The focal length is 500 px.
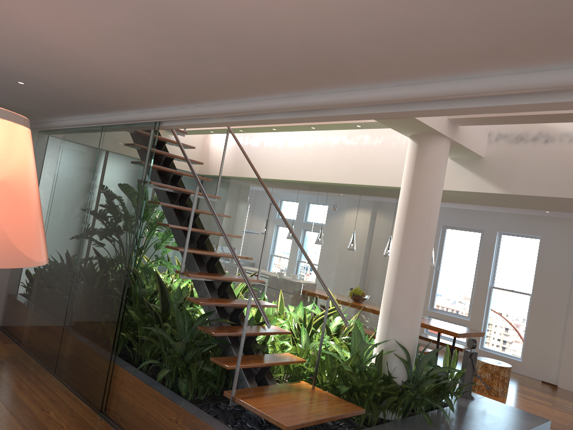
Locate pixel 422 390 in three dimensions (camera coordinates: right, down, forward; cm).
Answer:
(109, 141, 398)

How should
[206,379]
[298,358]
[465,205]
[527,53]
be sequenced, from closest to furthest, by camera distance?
[527,53] → [206,379] → [298,358] → [465,205]

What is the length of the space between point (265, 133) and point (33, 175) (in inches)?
227

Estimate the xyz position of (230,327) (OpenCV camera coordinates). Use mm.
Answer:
(-416, 830, 3669)

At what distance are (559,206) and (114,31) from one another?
392cm

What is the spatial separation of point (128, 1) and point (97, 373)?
9.91 feet

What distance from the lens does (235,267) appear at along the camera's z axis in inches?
264

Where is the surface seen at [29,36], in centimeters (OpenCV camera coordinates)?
(-128, -89, 248)

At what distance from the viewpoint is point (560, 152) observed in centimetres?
397

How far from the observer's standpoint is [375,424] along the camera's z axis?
3.66 metres

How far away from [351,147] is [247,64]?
326cm

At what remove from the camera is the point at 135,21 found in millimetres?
2036

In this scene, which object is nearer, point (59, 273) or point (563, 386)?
point (59, 273)

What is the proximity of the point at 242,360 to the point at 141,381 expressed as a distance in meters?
0.78

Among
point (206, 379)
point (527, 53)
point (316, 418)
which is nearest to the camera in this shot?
point (527, 53)

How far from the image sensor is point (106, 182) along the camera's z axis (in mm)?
4287

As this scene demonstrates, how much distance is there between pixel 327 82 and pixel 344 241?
3295 millimetres

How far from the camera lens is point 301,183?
610 centimetres

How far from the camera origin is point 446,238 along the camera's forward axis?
9673 millimetres

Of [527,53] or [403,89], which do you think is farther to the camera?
[403,89]

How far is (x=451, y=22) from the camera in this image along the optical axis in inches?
62.1

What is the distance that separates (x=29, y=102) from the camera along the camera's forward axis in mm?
4330

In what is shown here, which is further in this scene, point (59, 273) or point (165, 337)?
point (59, 273)
